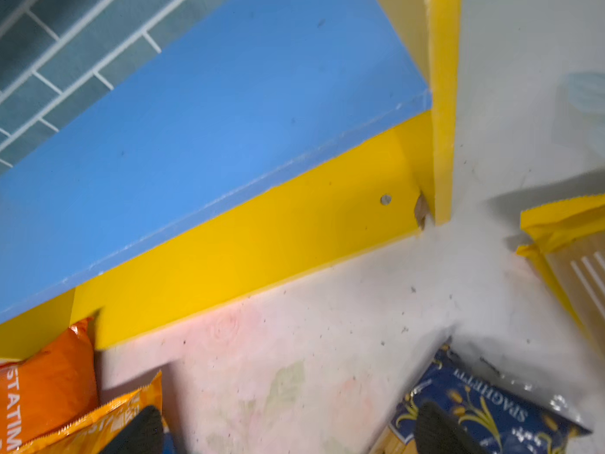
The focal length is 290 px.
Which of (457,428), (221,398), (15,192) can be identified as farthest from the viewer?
(15,192)

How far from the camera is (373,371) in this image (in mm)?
238

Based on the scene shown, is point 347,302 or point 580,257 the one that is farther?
point 347,302

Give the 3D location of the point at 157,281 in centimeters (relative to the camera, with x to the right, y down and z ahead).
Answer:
(-18.5, 6.6, 35.9)

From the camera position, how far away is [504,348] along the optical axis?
212mm

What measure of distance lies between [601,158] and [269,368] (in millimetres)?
310

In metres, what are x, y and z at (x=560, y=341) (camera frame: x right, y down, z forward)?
(0.171, 0.072, 0.203)

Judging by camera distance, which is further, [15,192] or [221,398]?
[15,192]

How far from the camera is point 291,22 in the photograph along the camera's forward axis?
21.8 centimetres

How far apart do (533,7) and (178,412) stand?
515 mm

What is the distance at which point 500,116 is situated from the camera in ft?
0.922

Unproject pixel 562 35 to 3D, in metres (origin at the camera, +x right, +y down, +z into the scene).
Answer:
(0.230, -0.158, 0.291)

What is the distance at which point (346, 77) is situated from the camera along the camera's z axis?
0.175 m

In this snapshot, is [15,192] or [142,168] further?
[15,192]

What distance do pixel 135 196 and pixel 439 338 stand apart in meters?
0.253

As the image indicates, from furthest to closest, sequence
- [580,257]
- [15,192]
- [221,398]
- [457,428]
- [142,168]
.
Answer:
[15,192] → [221,398] → [142,168] → [580,257] → [457,428]

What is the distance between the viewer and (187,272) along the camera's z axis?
0.347 meters

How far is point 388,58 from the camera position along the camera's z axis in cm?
16.7

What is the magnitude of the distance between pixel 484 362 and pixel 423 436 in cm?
16.8

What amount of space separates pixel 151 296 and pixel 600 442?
407 millimetres

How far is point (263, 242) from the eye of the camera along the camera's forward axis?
319 mm

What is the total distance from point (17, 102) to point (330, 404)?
1.813ft

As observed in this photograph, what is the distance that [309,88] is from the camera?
184 mm
